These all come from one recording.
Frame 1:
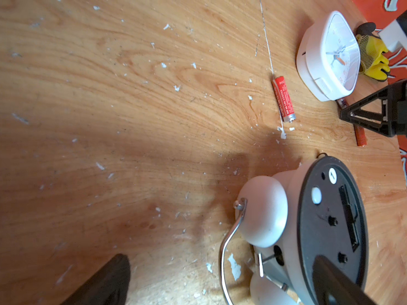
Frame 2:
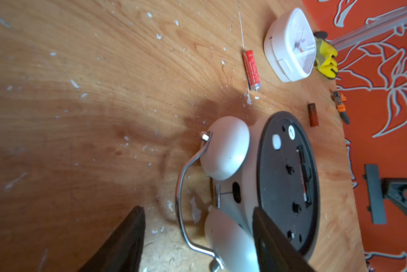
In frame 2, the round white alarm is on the right.
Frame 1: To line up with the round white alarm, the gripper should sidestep right.
